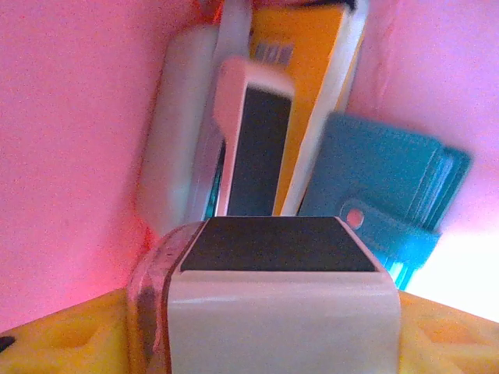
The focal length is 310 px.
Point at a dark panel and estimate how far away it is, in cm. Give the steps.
Location: (277, 245)
Endpoints: (195, 242), (356, 244)
Apparent size = sqrt((356 - 195)^2 + (244 - 242)^2) = 161 px
Physical size ≈ 4.1 cm
Distance from the camera = focal length * physical size / apparent size = 310 * 4.1 / 161 = 7.9 cm
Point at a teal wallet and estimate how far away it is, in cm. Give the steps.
Location: (382, 179)
Endpoints: (314, 167), (439, 223)
Apparent size = sqrt((439 - 314)^2 + (223 - 167)^2) = 137 px
Physical size ≈ 8.0 cm
Distance from the camera = focal length * physical size / apparent size = 310 * 8.0 / 137 = 18.1 cm
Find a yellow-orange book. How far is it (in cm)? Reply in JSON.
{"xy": [312, 70], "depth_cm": 19.4}
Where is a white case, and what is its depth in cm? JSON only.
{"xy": [175, 156], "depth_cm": 23.2}
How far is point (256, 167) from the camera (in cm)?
20.5
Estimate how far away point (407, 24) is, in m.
0.169
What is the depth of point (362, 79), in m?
0.196
